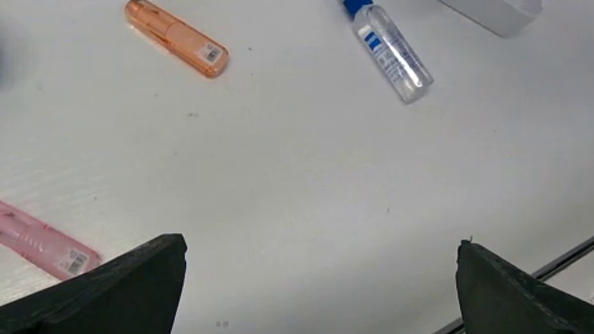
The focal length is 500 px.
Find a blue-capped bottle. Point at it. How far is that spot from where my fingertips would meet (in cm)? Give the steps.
Where the fingertips would meet: at (317, 249), depth ≈ 14.9 cm
Blue-capped bottle: at (404, 70), depth ≈ 44.0 cm
Ahead = object depth − fingertip depth = 44.0 − 14.9 = 29.1 cm
Right of the fingertips ≈ 6.5 cm
Down from the fingertips ≈ -12.4 cm
Total distance = √(ahead² + right² + down²) = √(29.1² + 6.5² + (-12.4)²) = 32.3 cm
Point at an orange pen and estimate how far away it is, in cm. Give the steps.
Position in the image: (200, 51)
Opposite edges: (127, 2), (224, 67)
Span in pixels = √((224 − 127)² + (67 − 2)²) = 117 px
Physical span ≈ 8.7 cm
Depth = focal length × physical span ÷ span in pixels = 500 × 8.7 ÷ 117 = 37.2 cm
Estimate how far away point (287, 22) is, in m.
0.436
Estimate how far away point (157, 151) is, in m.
0.373
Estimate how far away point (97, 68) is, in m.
0.371
